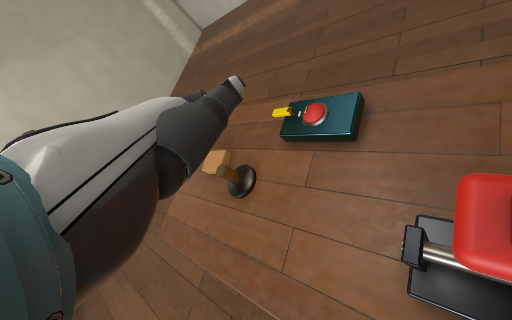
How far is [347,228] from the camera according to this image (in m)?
0.60

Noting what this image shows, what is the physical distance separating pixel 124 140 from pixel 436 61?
193.9cm

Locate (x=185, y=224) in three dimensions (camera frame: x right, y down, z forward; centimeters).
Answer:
(-34.8, 31.8, 106.8)

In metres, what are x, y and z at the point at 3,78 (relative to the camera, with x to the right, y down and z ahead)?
(-3.327, -1.074, 2.854)

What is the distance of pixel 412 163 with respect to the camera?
573mm

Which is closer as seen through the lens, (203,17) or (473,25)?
(473,25)

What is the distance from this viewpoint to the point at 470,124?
53.1cm

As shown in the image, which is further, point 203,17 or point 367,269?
point 203,17

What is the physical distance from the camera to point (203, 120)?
10.1cm

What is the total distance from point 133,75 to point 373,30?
390.2cm

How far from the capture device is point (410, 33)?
163.0 cm

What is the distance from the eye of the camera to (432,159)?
0.55m

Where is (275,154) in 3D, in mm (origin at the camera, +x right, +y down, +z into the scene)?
(80, -23, 891)

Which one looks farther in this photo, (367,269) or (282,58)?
(282,58)

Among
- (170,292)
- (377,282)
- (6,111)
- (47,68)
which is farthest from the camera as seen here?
(47,68)

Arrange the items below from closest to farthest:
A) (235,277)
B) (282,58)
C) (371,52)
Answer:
(235,277), (371,52), (282,58)

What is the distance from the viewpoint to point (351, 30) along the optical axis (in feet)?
6.65

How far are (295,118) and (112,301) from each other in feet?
10.51

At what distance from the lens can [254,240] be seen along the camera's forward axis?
77.9 cm

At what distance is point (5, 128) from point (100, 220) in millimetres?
4376

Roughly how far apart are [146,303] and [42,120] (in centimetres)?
298.7

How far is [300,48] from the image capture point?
94.45 inches

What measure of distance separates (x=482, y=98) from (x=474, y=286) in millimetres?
450
